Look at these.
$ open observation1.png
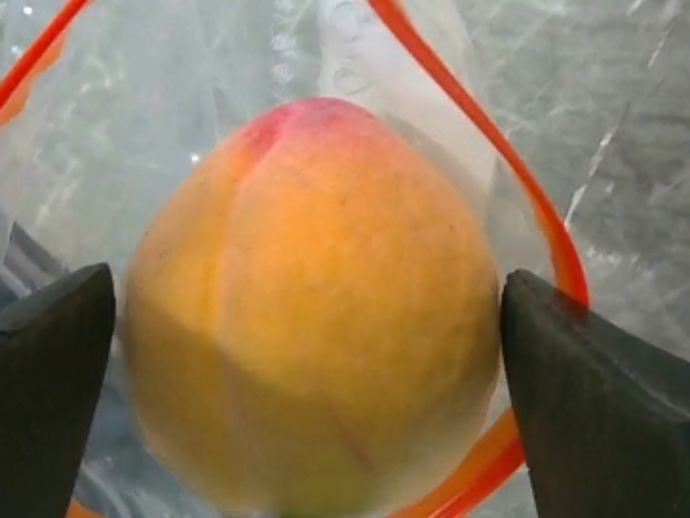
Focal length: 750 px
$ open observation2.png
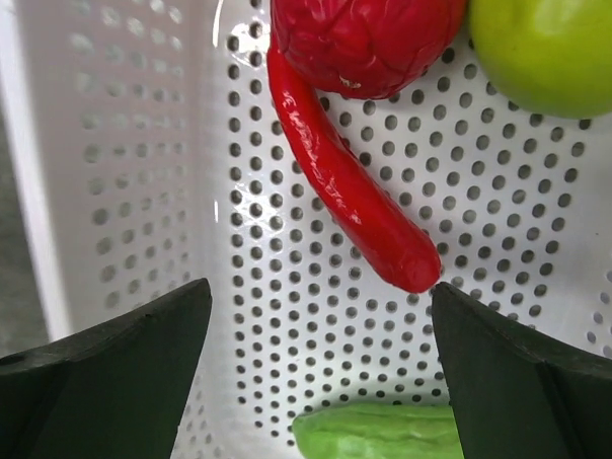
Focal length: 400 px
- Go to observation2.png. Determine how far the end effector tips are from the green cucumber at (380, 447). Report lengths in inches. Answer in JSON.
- {"answer_in": 4}
